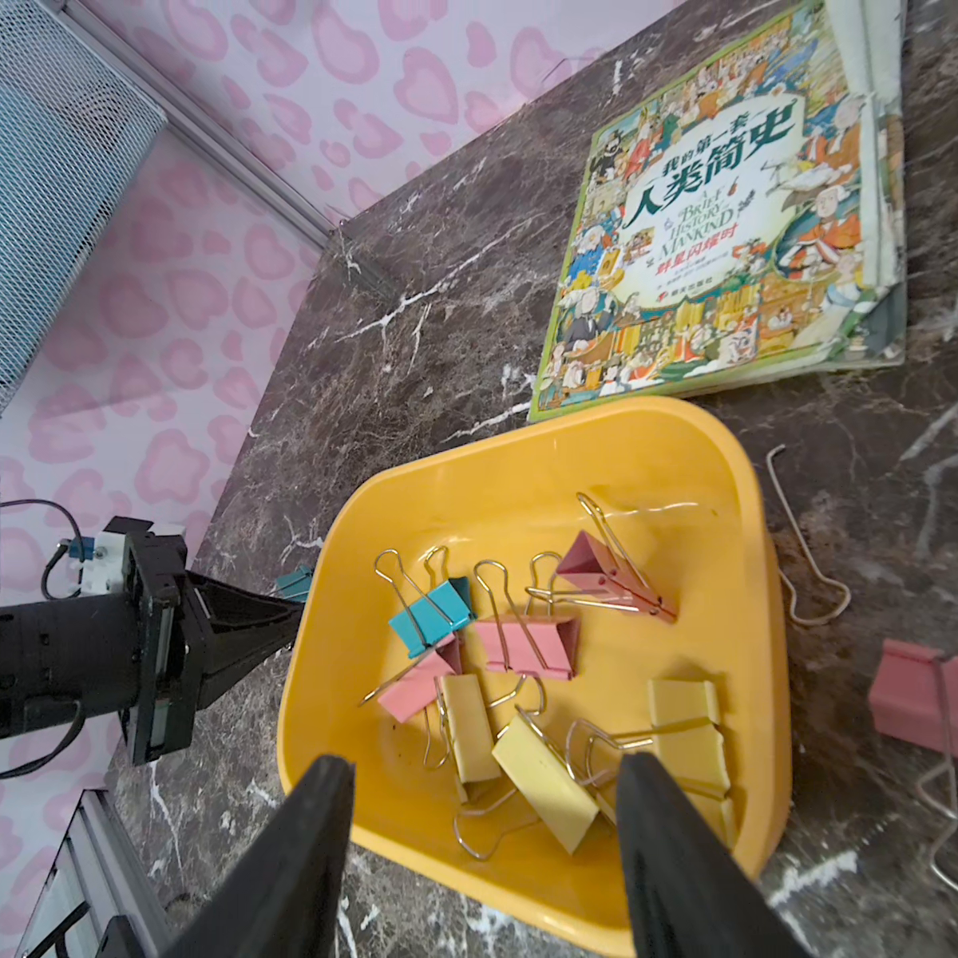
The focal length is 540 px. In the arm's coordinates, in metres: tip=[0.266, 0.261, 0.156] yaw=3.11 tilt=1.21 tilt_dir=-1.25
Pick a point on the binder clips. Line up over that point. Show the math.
Binder clips: pixel (523, 647)
Where the gripper would land: (763, 835)
Error right in the picture ≈ -0.084 m
Error up in the picture ≈ 0.074 m
Picture right, in the arm's axes = (cos(yaw), sin(yaw)) = (cos(3.11), sin(3.11)) = (-1.000, 0.032)
Picture up, in the arm's axes = (-sin(yaw), cos(yaw)) = (-0.032, -1.000)
Move = error right * picture right + error up * picture up = -0.084 * (-1.000, 0.032) + 0.074 * (-0.032, -1.000) = (0.082, -0.077) m
Target = tip + move = (0.266, 0.261) + (0.082, -0.077) = (0.348, 0.184) m
Length of the move = sqrt(0.082^2 + (-0.077)^2) = 0.112 m
Lined up already (within 0.02 m)? 0.112 >= 0.02, so no
